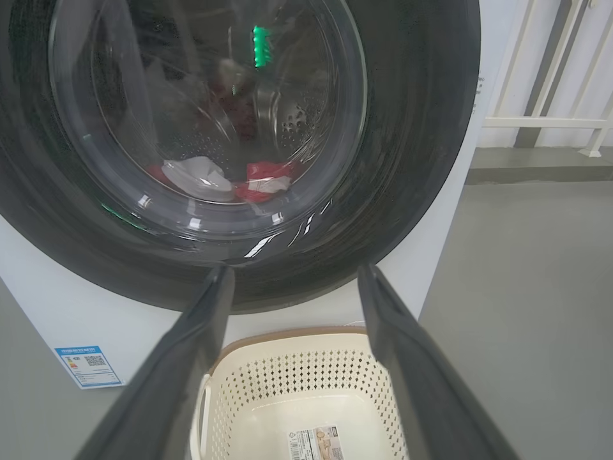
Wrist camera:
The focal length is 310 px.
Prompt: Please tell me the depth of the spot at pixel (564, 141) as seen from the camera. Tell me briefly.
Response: I'd say 150.1 cm.

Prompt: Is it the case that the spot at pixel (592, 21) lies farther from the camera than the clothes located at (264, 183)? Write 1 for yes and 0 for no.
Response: 1

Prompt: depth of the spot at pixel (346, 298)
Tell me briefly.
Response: That's 48.0 cm.

